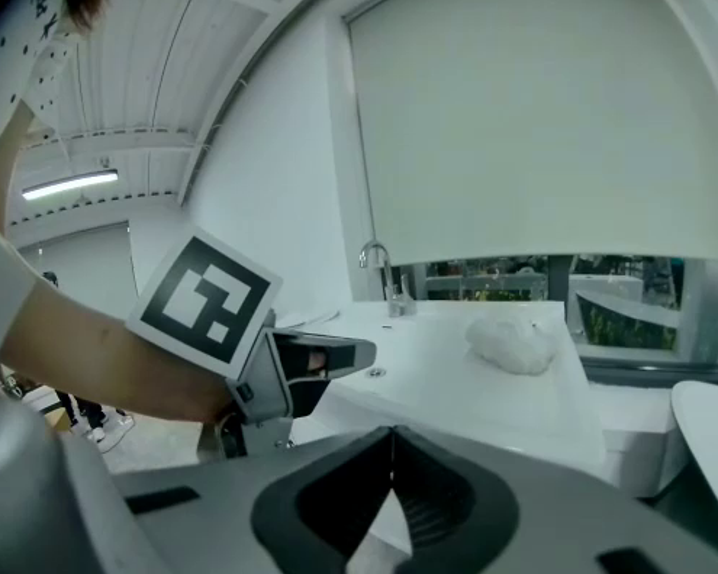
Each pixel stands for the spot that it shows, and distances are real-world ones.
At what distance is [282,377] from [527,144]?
905 mm

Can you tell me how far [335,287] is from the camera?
3.332ft

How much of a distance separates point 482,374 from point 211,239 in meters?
0.387

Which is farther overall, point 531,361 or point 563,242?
point 563,242

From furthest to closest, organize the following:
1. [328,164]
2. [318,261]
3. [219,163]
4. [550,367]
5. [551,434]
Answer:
[219,163] → [318,261] → [328,164] → [550,367] → [551,434]

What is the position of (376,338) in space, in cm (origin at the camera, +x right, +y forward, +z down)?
(5.1, 64.8, 15.6)

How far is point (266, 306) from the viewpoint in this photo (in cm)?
11.9

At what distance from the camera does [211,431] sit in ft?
0.403

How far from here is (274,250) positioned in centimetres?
134.1

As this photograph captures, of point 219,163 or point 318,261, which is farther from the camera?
point 219,163

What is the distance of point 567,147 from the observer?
45.5 centimetres

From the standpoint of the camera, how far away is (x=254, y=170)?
1.403m

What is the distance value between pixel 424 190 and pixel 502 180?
0.304 m

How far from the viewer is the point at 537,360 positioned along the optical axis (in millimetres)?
259

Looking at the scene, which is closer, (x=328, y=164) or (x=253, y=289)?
(x=253, y=289)

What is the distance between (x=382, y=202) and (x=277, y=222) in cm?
64.5

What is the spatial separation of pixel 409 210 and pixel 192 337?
915mm

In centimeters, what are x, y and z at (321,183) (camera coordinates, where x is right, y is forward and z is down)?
(-17.8, 97.2, -47.0)

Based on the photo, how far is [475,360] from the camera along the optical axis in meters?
0.364

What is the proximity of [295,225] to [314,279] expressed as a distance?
1.005ft

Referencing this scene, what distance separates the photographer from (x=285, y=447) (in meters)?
0.138

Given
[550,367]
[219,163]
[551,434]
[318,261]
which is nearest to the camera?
[551,434]

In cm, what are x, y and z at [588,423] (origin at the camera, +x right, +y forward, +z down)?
(22.5, 11.9, 13.2)
